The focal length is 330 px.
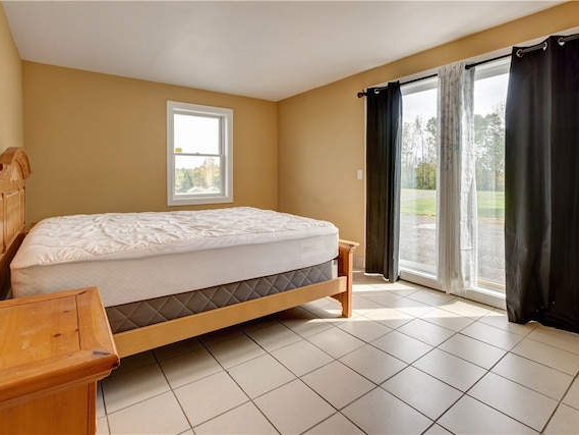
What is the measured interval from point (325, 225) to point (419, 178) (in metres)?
1.52

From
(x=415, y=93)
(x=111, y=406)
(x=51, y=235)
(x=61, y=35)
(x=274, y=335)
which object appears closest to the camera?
(x=111, y=406)

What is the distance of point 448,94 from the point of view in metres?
3.04

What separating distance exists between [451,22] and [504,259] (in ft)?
6.62

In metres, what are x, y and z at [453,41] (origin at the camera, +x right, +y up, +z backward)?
(1.51, 1.62, -3.06)

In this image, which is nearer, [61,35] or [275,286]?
[275,286]

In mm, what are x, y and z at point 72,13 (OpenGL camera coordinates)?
(-1674, 1570, -2455)

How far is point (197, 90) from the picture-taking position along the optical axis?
174 inches

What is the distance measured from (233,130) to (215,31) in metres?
2.06

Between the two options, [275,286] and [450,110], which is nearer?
[275,286]

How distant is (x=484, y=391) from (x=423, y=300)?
1.37m

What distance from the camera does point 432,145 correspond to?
11.0ft

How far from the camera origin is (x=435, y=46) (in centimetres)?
317

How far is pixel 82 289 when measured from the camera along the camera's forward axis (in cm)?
141

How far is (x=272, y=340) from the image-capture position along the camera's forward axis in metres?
2.24

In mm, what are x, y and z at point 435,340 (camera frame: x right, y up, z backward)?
(1006, -855, -2291)

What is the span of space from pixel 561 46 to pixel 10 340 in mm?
3486

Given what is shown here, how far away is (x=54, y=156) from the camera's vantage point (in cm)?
352

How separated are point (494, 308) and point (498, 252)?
1.60 ft

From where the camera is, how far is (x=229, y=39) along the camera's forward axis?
293 centimetres

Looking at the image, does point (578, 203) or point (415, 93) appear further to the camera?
point (415, 93)

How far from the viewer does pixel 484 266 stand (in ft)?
9.88

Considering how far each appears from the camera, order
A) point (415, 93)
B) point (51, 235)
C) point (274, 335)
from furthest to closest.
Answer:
1. point (415, 93)
2. point (274, 335)
3. point (51, 235)
